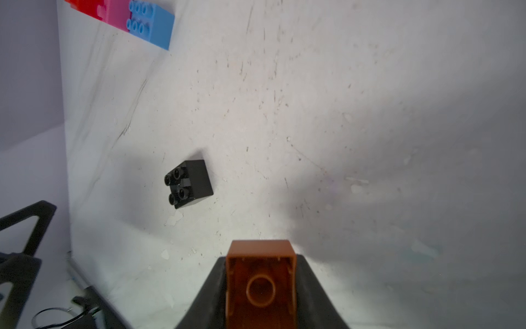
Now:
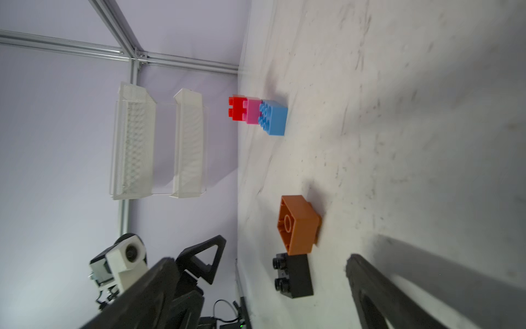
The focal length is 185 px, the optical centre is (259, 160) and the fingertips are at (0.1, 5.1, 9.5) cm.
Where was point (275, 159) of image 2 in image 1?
[152, 81]
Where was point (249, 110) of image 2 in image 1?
[114, 5]
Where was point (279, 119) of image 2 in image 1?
[164, 26]
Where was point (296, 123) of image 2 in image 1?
[188, 31]
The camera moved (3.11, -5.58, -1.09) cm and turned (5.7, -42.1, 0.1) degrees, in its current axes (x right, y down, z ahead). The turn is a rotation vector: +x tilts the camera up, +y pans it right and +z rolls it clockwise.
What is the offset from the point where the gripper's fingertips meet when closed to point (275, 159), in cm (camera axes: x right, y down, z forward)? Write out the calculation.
Same point in image 1: (152, 81)
Lens distortion: small, but non-square pixels can throw off triangulation
Depth by eye ≈ 25.7 cm
Right of the camera = (x - centre x) · depth / focal length = (275 - 259) · 25.7 / 185 = 2.2 cm
Down from the camera = (y - centre y) · depth / focal length = (159 - 160) · 25.7 / 185 = -0.1 cm
From the fingertips = (right, down, depth) - fingertips = (2.2, -0.1, 25.7) - (0.1, 5.1, 9.5) = (2.1, -5.2, 16.2) cm
Between the fingers? no
